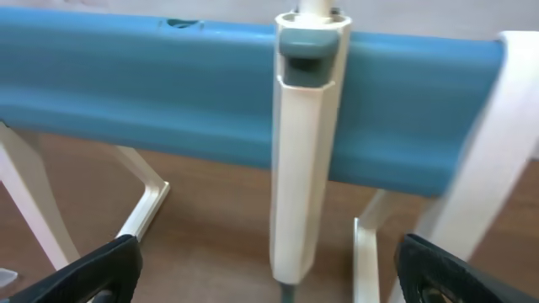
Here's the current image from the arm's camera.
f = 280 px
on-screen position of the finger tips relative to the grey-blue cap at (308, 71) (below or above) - below
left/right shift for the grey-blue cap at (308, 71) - 1.3 cm to the right
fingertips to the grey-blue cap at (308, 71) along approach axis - 2.6 cm
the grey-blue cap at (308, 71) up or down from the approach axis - up
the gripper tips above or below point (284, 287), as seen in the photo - above
